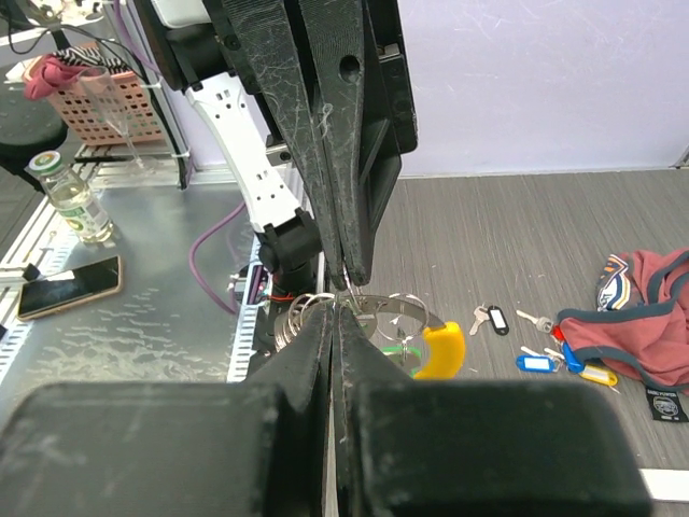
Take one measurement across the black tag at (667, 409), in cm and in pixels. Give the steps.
Real span ≈ 3.7 cm
Endpoints: (667, 392), (667, 421)
Span in the image = 421 − 392 = 29 px
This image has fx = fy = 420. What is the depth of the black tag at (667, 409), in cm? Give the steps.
Distance from the camera = focal length × real span ÷ span in the image = 420 × 3.7 ÷ 29 = 53.6 cm
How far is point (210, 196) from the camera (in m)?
0.834
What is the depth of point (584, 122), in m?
0.791
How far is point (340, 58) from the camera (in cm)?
15.4
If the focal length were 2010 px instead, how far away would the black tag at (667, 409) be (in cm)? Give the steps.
Distance from the camera = focal length × real span ÷ span in the image = 2010 × 3.7 ÷ 29 = 256.4 cm
